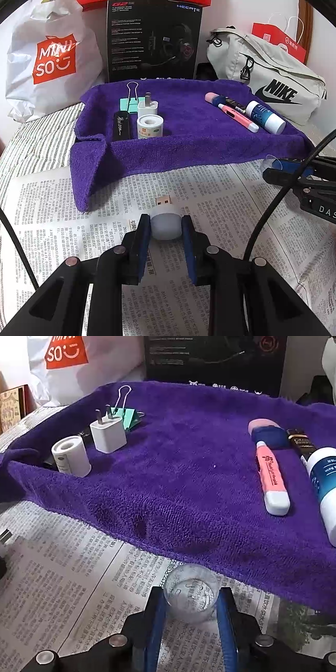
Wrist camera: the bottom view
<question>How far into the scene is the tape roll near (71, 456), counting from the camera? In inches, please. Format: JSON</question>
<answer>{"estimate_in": 7.4}</answer>
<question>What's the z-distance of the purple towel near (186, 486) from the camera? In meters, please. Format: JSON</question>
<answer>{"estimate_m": 0.183}</answer>
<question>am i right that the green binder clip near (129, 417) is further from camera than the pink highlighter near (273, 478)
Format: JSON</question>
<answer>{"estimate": true}</answer>
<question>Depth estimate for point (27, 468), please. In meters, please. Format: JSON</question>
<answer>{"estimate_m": 0.169}</answer>
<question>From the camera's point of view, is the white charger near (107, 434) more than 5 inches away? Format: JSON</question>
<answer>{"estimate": true}</answer>
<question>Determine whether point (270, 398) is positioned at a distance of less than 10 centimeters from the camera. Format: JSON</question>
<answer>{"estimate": false}</answer>
